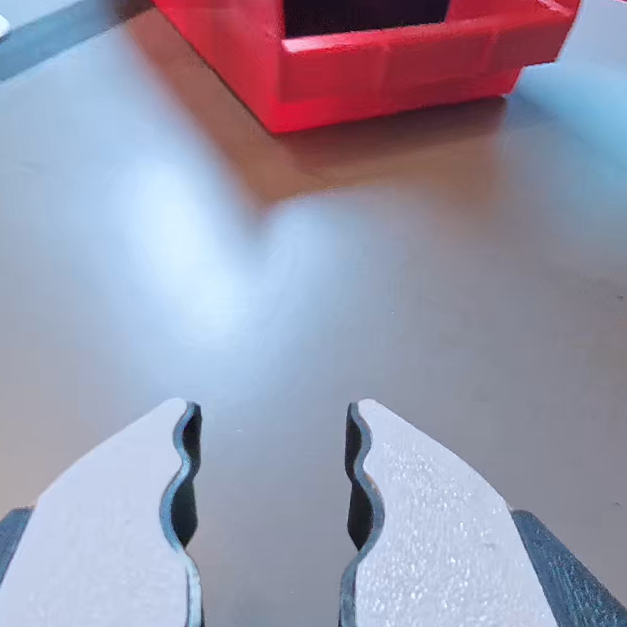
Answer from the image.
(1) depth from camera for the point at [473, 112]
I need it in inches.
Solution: 17.0in
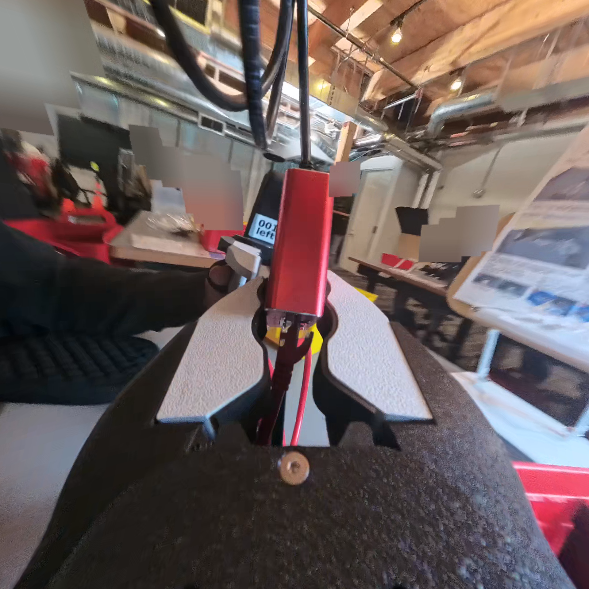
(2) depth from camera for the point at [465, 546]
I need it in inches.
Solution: 1.6in
